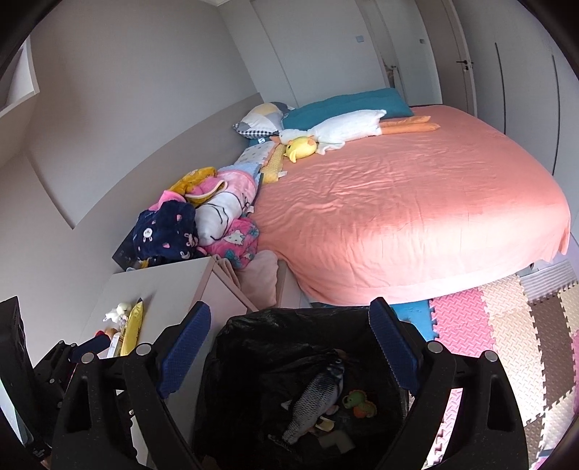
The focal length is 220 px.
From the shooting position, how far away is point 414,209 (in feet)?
2.323

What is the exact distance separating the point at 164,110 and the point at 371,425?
1.465 meters

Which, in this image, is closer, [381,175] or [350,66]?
[381,175]

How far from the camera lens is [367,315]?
0.316m

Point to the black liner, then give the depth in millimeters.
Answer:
(253,336), 423 millimeters

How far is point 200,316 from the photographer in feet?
0.324

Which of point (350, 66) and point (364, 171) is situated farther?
point (350, 66)

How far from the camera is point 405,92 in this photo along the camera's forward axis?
106.60 inches

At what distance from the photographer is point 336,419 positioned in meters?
0.340

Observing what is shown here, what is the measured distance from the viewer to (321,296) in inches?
35.82

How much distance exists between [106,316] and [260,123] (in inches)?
65.15

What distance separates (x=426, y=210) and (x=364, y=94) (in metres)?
1.391

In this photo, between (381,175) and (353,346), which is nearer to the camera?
(353,346)

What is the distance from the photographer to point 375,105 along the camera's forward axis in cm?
133.3

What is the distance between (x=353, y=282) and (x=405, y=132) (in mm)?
1042

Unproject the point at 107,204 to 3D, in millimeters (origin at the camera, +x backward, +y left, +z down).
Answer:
(-590, 656, -138)

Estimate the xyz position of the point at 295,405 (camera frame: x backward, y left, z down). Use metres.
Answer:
(-0.384, -0.012, 0.348)

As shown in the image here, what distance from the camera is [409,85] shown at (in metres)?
2.611
